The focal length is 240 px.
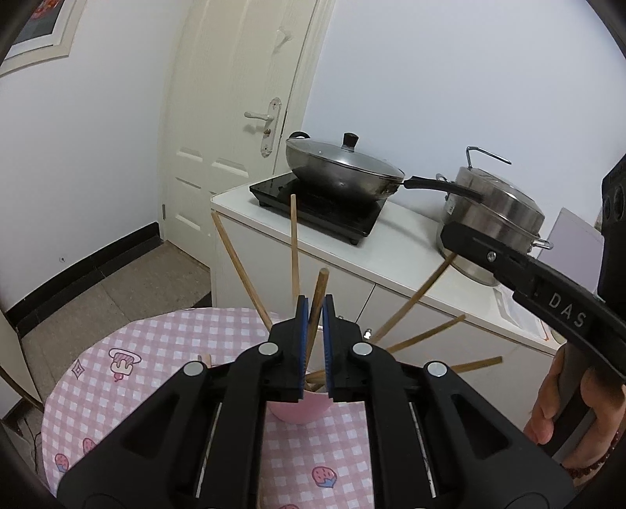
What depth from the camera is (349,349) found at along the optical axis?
0.078 m

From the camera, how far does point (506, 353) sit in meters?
0.364

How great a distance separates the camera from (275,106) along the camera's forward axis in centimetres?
85.1

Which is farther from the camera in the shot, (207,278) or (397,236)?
(207,278)

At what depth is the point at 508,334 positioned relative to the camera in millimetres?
351

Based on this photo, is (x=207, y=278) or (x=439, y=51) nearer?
(x=439, y=51)

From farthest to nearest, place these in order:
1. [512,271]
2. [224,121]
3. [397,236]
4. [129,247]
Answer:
[129,247] → [224,121] → [397,236] → [512,271]

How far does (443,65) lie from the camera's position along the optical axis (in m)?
0.567

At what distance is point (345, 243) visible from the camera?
49.0 cm

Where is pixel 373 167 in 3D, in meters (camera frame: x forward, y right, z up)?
(0.610, 0.155, 0.195)

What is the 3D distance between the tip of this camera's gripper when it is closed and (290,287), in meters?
0.390

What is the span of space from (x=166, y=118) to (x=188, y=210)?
596 mm

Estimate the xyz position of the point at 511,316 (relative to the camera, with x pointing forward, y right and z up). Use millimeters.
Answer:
(373, 423, -163)

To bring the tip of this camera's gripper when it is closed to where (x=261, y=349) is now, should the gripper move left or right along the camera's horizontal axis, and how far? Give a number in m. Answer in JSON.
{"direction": "left", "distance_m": 0.018}

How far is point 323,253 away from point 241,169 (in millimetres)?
777

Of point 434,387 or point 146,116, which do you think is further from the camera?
point 146,116

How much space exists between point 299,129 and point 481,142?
0.672 m

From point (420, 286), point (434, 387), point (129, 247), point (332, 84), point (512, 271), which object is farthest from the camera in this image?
point (129, 247)

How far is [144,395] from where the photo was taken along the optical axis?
19.2cm

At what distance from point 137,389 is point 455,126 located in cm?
99.8

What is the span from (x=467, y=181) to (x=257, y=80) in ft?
2.901

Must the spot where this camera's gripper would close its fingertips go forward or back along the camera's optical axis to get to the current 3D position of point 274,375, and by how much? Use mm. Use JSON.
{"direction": "back", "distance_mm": 61}

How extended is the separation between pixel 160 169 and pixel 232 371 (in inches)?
64.54

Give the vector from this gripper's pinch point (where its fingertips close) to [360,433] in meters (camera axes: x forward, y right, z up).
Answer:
(0.095, 0.056, -0.203)

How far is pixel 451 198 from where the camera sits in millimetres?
528

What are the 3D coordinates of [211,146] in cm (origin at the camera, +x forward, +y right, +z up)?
(106.1, -51.3, 47.0)

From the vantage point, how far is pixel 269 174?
0.996 metres
